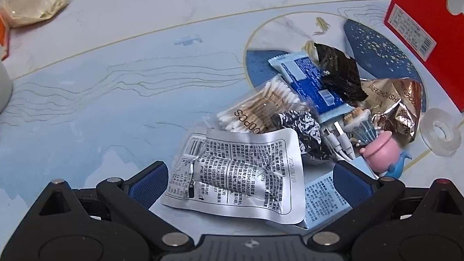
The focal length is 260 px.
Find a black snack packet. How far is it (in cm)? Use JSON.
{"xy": [340, 72], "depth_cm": 24.3}
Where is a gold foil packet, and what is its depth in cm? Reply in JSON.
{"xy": [393, 101], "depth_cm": 22.4}
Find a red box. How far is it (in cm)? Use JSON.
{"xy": [451, 19], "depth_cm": 24.7}
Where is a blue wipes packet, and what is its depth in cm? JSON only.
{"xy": [298, 70], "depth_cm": 27.0}
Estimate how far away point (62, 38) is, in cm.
30.5
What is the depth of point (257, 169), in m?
0.176
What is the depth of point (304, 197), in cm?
16.7
